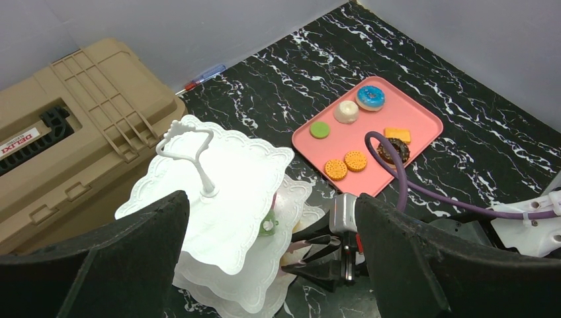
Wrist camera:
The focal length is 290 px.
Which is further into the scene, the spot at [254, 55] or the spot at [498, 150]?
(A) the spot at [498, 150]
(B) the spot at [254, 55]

B

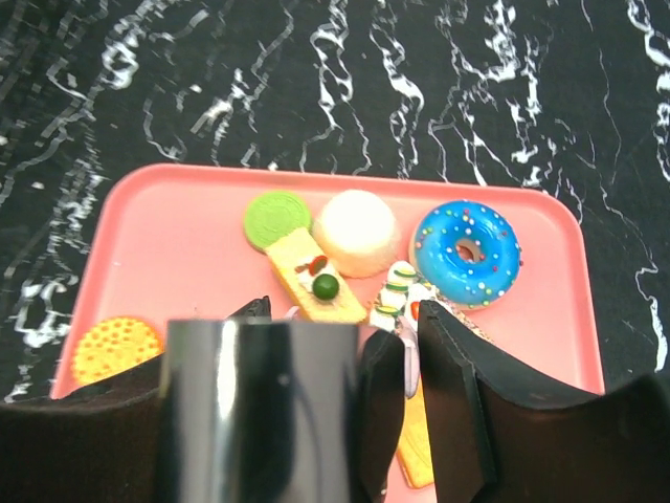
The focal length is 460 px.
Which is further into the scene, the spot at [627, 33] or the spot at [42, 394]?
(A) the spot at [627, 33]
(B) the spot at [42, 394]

A

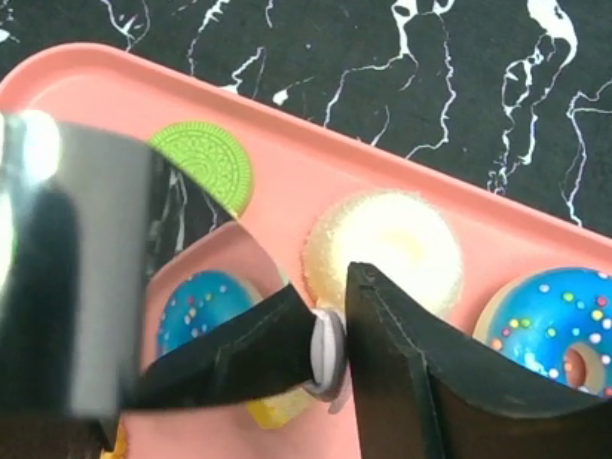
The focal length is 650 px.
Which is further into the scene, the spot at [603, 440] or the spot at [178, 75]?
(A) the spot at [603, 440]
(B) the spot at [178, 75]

B

